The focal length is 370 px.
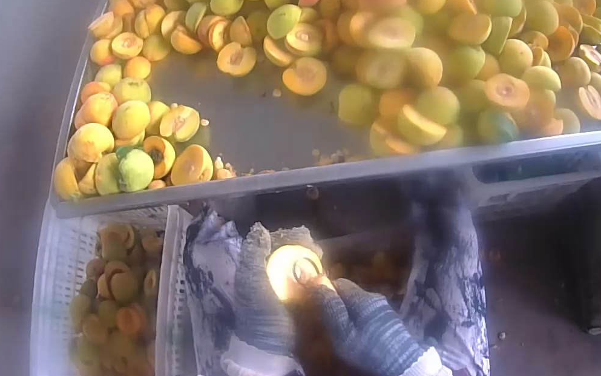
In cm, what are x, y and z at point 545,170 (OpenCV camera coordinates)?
(49.2, -3.2, 63.5)

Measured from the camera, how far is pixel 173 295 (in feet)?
2.108

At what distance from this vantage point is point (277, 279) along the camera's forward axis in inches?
13.77

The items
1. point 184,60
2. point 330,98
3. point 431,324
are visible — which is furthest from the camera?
point 184,60

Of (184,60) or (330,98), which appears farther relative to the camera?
(184,60)

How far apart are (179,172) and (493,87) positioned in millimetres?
444

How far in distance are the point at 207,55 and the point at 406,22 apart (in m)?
0.346

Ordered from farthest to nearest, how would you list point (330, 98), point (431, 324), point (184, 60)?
point (184, 60) → point (330, 98) → point (431, 324)

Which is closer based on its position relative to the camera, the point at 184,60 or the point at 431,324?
the point at 431,324

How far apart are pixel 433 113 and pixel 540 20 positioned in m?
0.288

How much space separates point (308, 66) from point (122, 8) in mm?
419

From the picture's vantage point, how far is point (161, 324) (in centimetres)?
59.0

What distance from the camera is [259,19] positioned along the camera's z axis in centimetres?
56.7

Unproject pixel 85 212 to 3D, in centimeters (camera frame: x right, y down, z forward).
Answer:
(-31.7, 3.7, 48.1)

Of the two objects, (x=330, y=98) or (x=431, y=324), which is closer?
(x=431, y=324)

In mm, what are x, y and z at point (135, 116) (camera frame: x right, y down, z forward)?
(-249, -104, 515)

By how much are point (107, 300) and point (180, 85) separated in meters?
0.484

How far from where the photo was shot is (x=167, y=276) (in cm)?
61.9

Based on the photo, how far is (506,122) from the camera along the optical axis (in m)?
0.434

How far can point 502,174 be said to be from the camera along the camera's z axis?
0.607 metres

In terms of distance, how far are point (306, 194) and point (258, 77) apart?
1.301 feet

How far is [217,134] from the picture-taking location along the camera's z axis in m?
0.566

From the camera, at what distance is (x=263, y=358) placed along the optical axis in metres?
0.307
